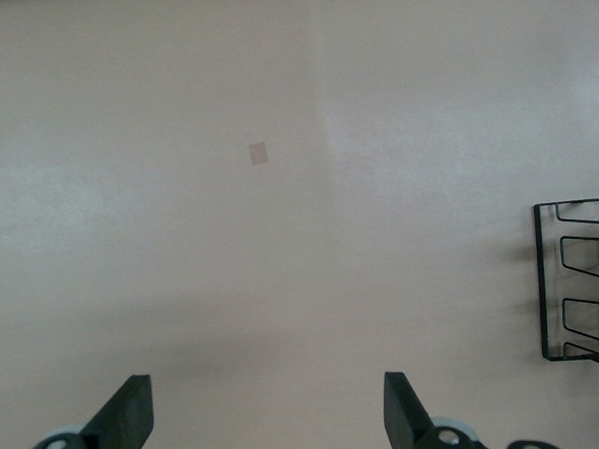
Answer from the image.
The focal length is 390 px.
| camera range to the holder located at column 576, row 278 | 56 cm |
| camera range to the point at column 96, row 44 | 57 cm |
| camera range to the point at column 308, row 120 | 57 cm |
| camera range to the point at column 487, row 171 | 57 cm |
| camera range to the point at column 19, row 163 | 57 cm |
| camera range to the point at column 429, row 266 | 57 cm |
